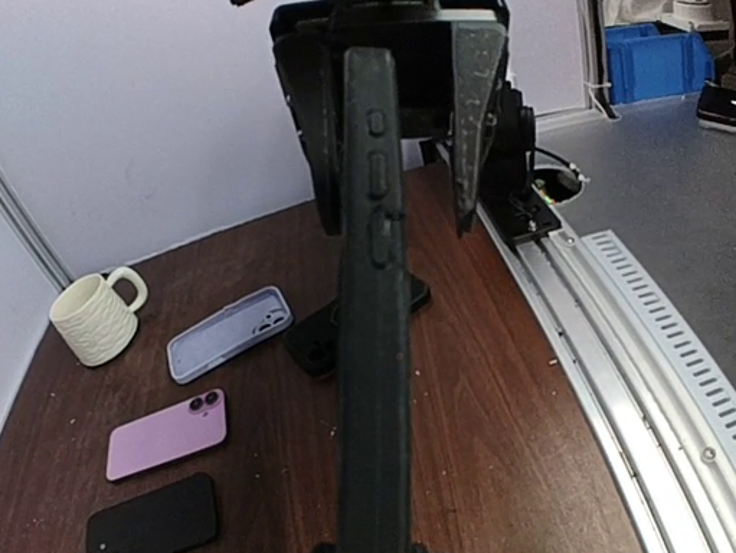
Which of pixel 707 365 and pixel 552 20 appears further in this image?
pixel 552 20

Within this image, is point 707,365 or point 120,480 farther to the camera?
point 120,480

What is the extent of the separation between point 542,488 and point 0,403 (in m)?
0.725

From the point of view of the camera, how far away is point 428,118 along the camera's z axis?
0.214m

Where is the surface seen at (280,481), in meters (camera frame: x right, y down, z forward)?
(-0.073, 0.169, 0.372)

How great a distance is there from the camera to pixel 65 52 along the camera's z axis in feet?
1.951

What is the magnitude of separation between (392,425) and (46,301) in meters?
0.901

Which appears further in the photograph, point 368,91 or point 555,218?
point 555,218

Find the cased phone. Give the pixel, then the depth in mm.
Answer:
(372,388), 74 mm

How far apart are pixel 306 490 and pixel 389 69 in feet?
1.114

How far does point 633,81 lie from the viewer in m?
0.695

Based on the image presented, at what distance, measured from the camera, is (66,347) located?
2.062 ft

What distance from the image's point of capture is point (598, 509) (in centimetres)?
28.2

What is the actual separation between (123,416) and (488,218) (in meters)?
0.484

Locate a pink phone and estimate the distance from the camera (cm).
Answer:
(167, 435), 43.5 cm

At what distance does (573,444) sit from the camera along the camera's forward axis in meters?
0.327

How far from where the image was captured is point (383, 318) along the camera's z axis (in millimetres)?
79

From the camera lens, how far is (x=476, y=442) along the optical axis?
354mm

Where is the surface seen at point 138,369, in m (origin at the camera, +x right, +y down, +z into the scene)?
(-0.278, 0.109, 0.536)
